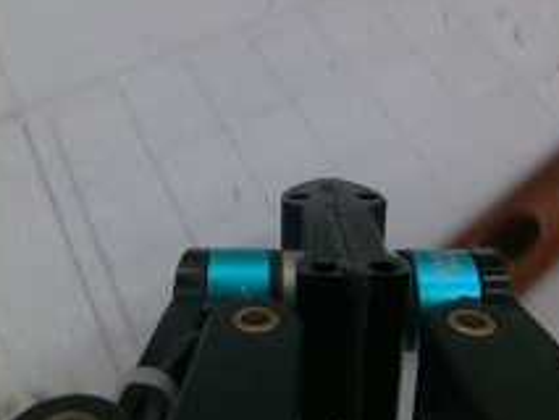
> what's the gap in depth from the spot at pixel (98, 174) to the spot at pixel (358, 40)
A rough figure will do.
0.02 meters
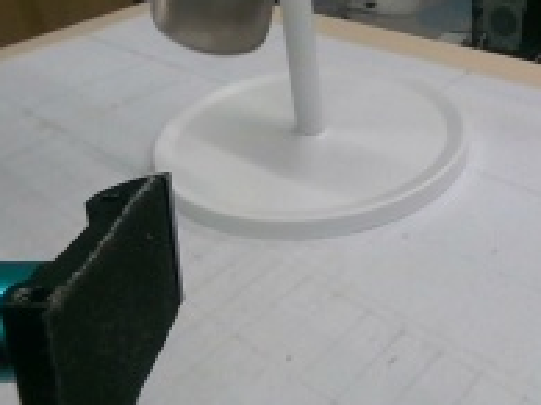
> what's the gap in depth from the spot at pixel (9, 334) to the spot at pixel (495, 281)
A: 0.60 meters B: 0.30 meters C: 0.42 meters D: 0.21 meters
D
